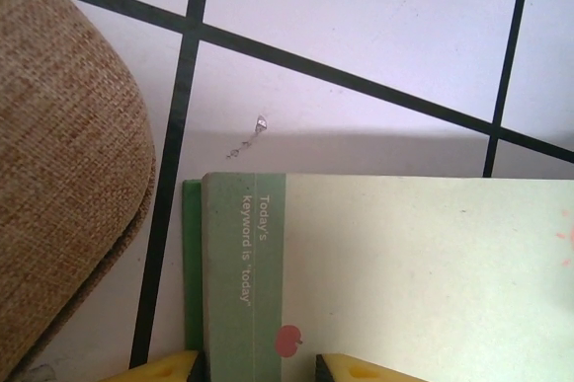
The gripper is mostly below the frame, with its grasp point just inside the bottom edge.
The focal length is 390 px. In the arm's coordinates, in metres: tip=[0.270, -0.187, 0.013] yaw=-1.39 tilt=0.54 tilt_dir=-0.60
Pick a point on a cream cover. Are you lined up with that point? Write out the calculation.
Cream cover: pixel (405, 286)
Where the gripper would land: (261, 371)
Gap right in the picture ≈ 0.035 m
Gap up in the picture ≈ 0.020 m
Picture right, in the arm's axes = (cos(yaw), sin(yaw)) = (cos(-1.39), sin(-1.39)) = (0.180, -0.984)
Picture up, in the arm's axes = (-sin(yaw), cos(yaw)) = (0.984, 0.180)
Move = gap right × picture right + gap up × picture up = 0.035 × (0.180, -0.984) + 0.020 × (0.984, 0.180) = (0.026, -0.031) m
New position = tip + move = (0.270, -0.187) + (0.026, -0.031) = (0.296, -0.218) m
Length of the move = √(0.026² + (-0.031)²) = 0.040 m
Lined up (within 0.02 m)? 0.040 ≥ 0.02, so no
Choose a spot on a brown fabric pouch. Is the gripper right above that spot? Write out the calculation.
Brown fabric pouch: pixel (31, 188)
Where the gripper would land: (261, 371)
Gap right in the picture ≈ -0.044 m
Gap up in the picture ≈ 0.044 m
Picture right, in the arm's axes = (cos(yaw), sin(yaw)) = (cos(-1.39), sin(-1.39)) = (0.180, -0.984)
Picture up, in the arm's axes = (-sin(yaw), cos(yaw)) = (0.984, 0.180)
Move = gap right × picture right + gap up × picture up = -0.044 × (0.180, -0.984) + 0.044 × (0.984, 0.180) = (0.035, 0.051) m
New position = tip + move = (0.270, -0.187) + (0.035, 0.051) = (0.305, -0.136) m
Length of the move = √(0.035² + 0.051²) = 0.062 m
Lined up (within 0.02 m)? 0.062 ≥ 0.02, so no
